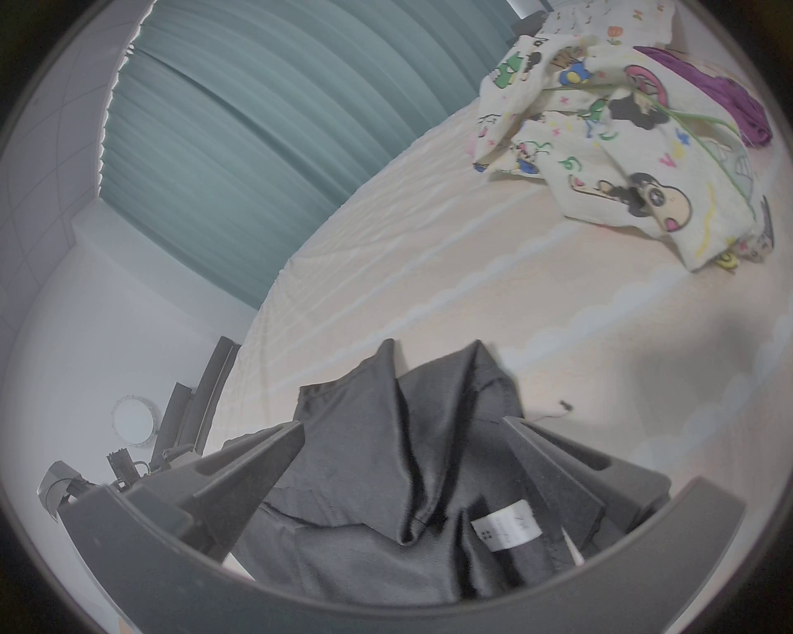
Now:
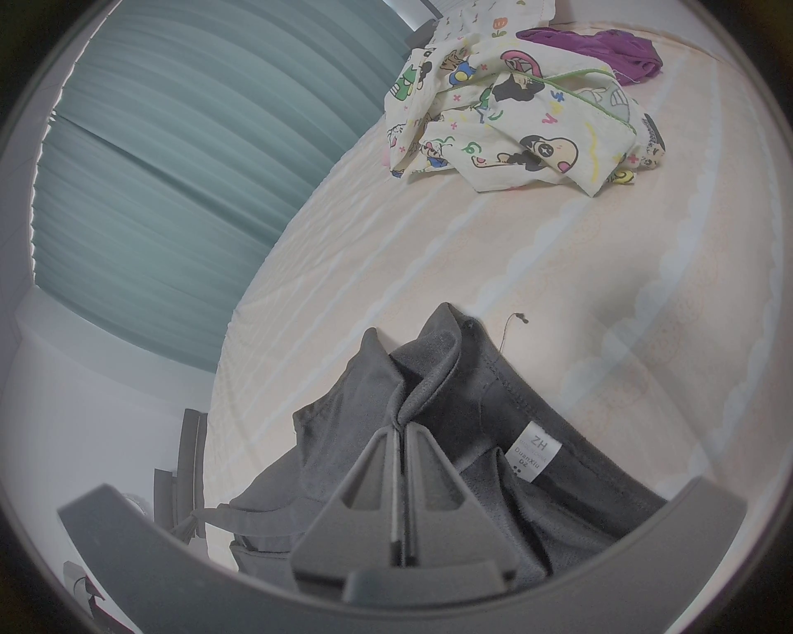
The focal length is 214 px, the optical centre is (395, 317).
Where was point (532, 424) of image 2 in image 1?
[523, 502]
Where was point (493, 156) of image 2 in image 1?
[593, 181]
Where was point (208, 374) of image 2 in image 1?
[252, 311]
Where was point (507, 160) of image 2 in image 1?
[608, 191]
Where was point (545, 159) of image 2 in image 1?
[653, 208]
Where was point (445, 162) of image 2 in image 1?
[535, 170]
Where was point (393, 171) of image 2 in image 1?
[476, 163]
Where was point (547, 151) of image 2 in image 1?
[658, 199]
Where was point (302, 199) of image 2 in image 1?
[378, 167]
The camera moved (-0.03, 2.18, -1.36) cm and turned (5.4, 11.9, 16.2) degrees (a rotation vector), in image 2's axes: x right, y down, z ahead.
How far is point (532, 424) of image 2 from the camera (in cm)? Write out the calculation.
In image 1: (523, 502)
Lens distortion: too large to triangulate
Depth by eye ≈ 8.9 cm
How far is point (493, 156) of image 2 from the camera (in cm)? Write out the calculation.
In image 1: (593, 181)
Lens distortion: too large to triangulate
Depth by eye ≈ 14.9 cm
